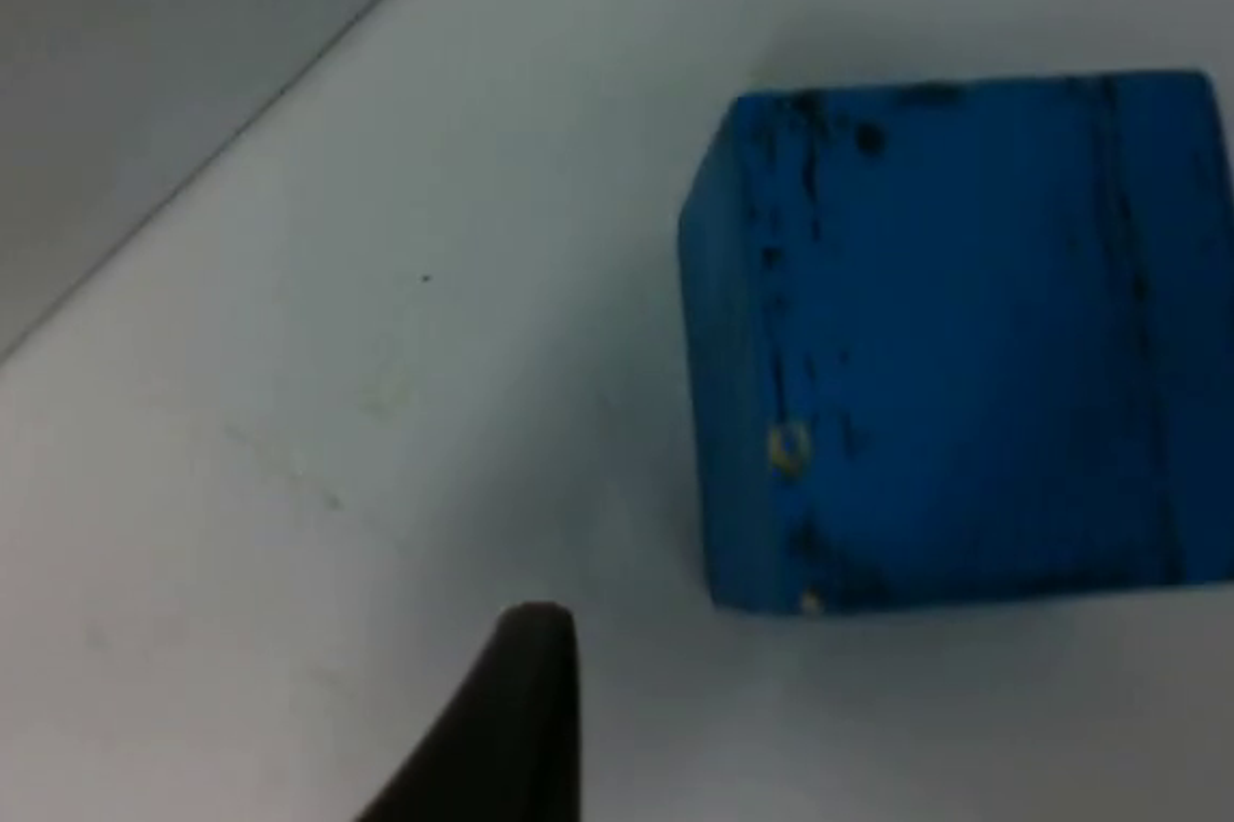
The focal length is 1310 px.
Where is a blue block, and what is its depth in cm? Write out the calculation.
Pixel: (980, 337)
Edge pixels: (962, 82), (1005, 598)
Apparent size = √((1005 - 962)² + (598 - 82)²) = 518 px
Physical size ≈ 4.6 cm
Depth = focal length · physical size / apparent size = 1310 · 4.6 / 518 = 11.6 cm
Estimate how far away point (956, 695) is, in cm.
16.1
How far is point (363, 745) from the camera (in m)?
0.15
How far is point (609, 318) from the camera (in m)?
0.17
